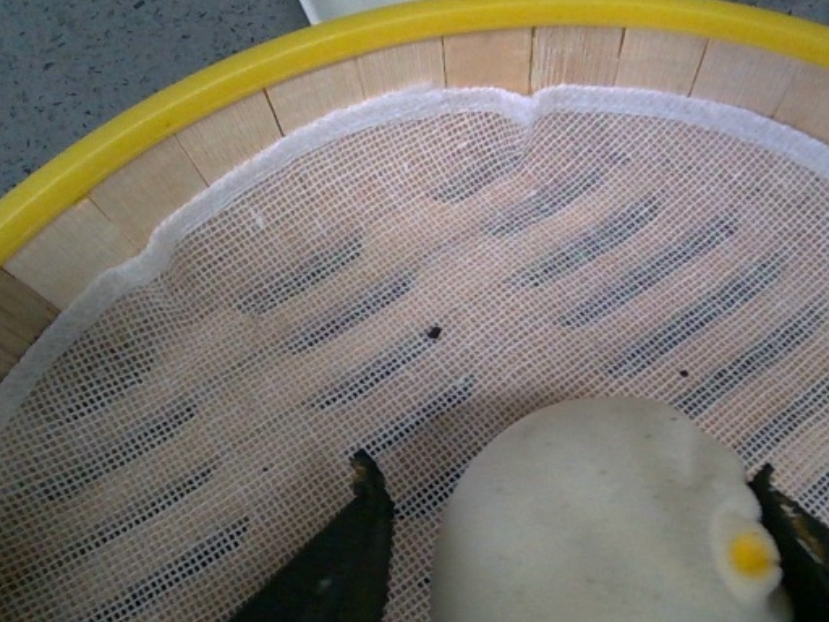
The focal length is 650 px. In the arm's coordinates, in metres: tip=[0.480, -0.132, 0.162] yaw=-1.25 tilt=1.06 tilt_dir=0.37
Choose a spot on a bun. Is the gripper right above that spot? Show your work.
Bun: pixel (609, 585)
Where the gripper would land: (557, 505)
Error right in the picture ≈ 0.006 m
Error up in the picture ≈ -0.017 m
Picture right, in the arm's axes = (cos(yaw), sin(yaw)) = (cos(-1.25), sin(-1.25)) = (0.315, -0.949)
Picture up, in the arm's axes = (-sin(yaw), cos(yaw)) = (0.949, 0.315)
Move = error right * picture right + error up * picture up = 0.006 * (0.315, -0.949) + (-0.017) * (0.949, 0.315) = (-0.014, -0.011) m
Goal = tip + move = (0.480, -0.132) + (-0.014, -0.011) = (0.466, -0.143) m
Length of the move = sqrt((-0.014)^2 + (-0.011)^2) = 0.018 m
Lined up (within 0.02 m)? 0.018 < 0.02, so yes
